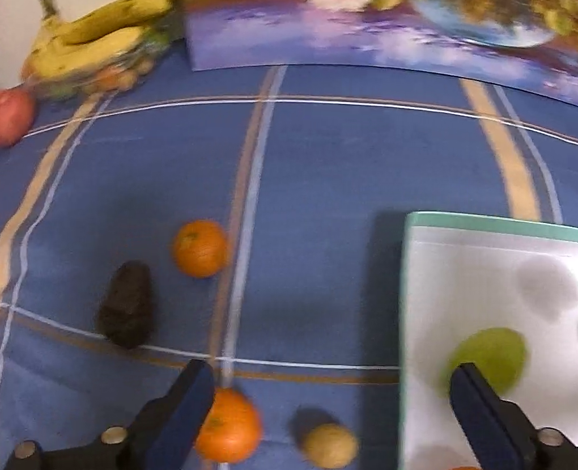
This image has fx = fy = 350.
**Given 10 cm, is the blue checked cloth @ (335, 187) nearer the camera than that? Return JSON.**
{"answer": false}

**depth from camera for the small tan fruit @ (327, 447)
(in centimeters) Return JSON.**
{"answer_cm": 14.4}

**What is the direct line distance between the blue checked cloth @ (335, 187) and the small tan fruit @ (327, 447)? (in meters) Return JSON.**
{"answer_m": 0.168}

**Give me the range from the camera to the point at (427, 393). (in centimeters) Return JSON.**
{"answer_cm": 16.7}

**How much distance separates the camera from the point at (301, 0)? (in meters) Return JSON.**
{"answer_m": 0.287}

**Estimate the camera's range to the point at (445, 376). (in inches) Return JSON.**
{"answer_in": 6.7}

